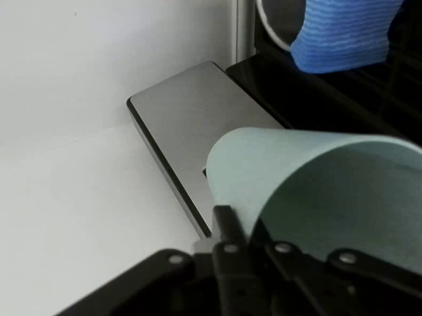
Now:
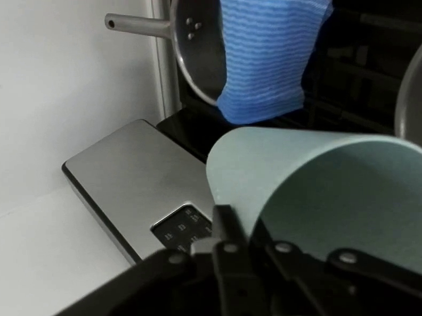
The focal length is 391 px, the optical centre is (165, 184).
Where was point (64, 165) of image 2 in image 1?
[129, 101]
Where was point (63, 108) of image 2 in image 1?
[134, 43]
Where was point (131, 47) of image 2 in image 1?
out of view
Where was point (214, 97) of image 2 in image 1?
[289, 42]
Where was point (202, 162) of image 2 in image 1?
[266, 111]
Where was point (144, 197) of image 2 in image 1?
[202, 140]
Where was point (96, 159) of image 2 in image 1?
[160, 98]
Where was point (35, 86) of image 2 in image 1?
[109, 19]
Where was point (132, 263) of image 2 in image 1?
[183, 202]
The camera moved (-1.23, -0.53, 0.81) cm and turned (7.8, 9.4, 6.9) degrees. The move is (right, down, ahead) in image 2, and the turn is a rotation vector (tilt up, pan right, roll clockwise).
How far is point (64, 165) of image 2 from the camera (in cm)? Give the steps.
In image 1: (129, 101)
Lens distortion: small
Without the rotation = (129, 101) rotated by (-7.8, -9.4, -6.9) degrees = (57, 163)
Disparity in x = 57 - 64 = -7 px, too small to triangulate
Depth ≈ 63.1 cm
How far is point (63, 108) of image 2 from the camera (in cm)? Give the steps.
In image 1: (134, 43)
Lens distortion: small
Without the rotation = (134, 43) rotated by (-7.8, -9.4, -6.9) degrees = (57, 106)
Disparity in x = 57 - 63 = -6 px, too small to triangulate
Depth ≈ 68.7 cm
